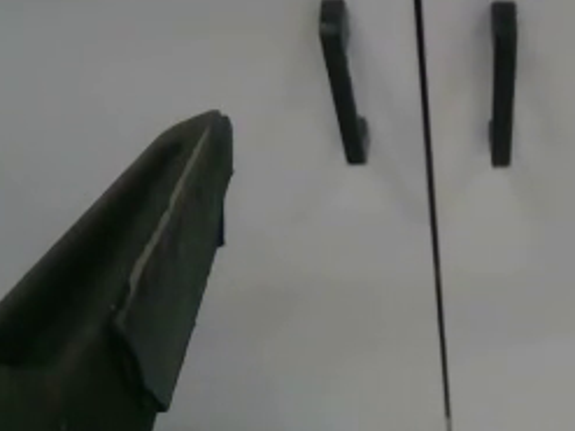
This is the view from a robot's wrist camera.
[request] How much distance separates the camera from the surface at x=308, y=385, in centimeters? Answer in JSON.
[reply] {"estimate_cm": 72.0}
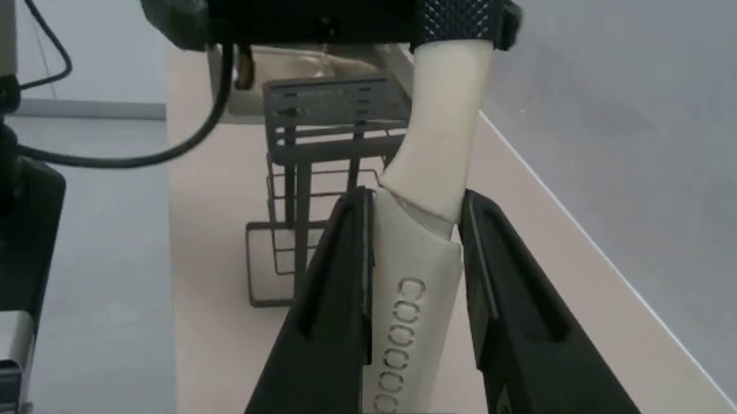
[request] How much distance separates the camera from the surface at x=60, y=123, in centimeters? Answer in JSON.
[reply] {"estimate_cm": 185.6}
